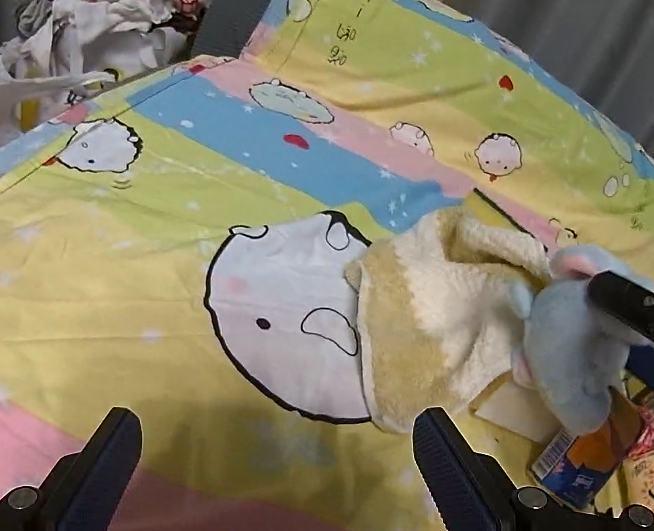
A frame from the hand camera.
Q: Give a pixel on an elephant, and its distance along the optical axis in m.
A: <576, 352>, 0.171 m
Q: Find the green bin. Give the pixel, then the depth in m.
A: There isn't a green bin in this view.
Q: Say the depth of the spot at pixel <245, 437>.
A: 0.168 m or so.
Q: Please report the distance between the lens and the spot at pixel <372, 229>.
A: I'd estimate 0.326 m.
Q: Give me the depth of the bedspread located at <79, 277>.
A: The depth is 0.181 m.
